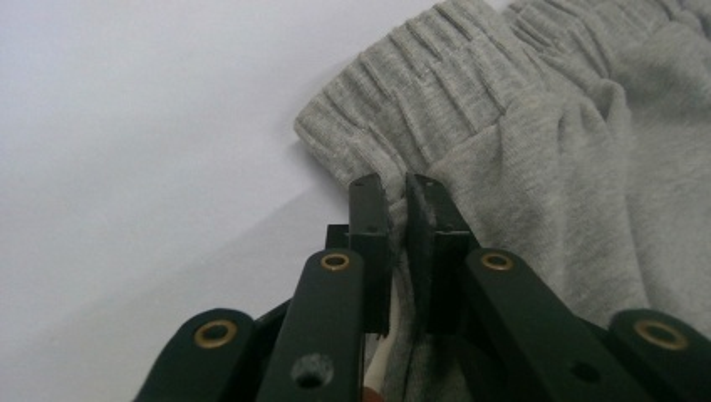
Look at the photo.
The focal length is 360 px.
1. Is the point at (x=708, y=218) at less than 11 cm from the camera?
no
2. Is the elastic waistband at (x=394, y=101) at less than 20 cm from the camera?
yes
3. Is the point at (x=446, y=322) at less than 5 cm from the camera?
no
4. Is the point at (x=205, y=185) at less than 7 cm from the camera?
no
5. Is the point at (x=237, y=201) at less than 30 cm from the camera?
yes
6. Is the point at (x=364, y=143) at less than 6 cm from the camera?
no
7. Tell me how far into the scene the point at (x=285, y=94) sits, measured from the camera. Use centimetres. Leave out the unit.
18.1
